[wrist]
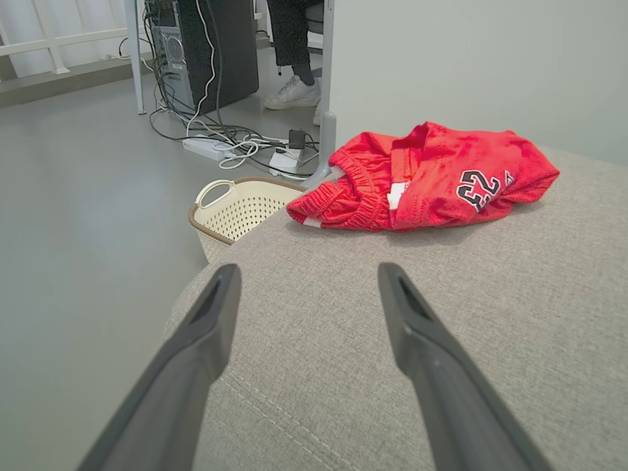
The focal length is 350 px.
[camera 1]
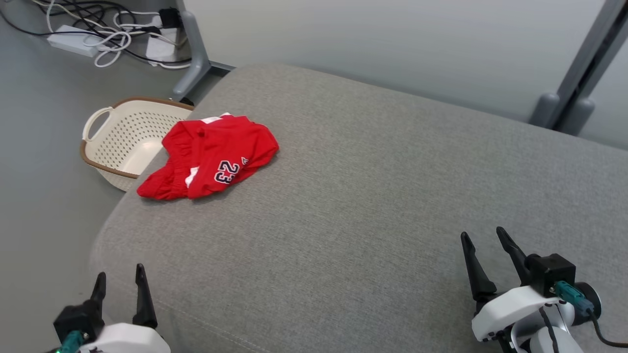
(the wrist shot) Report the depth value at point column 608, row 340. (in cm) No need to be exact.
20 cm

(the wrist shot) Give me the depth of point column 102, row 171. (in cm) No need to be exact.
128 cm

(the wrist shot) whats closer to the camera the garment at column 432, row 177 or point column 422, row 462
point column 422, row 462

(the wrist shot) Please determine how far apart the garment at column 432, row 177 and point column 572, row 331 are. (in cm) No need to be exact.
15 cm

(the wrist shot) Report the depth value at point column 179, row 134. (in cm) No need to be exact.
155 cm

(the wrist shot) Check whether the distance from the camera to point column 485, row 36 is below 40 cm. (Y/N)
N

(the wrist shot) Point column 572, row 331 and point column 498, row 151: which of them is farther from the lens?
point column 498, row 151

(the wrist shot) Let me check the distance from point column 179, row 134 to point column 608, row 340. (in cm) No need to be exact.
164 cm

